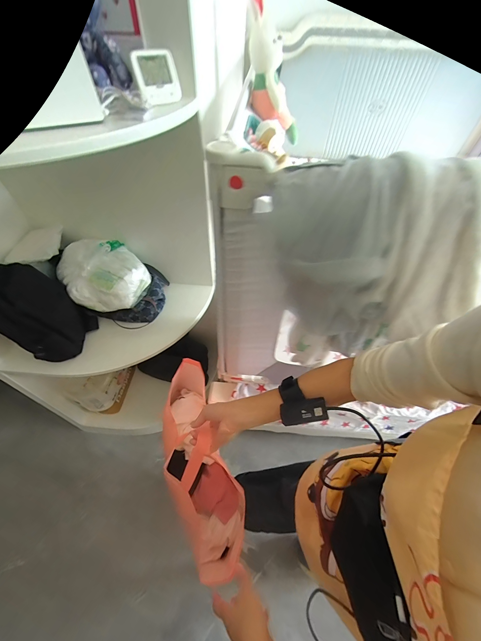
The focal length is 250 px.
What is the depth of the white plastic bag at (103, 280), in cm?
80.5
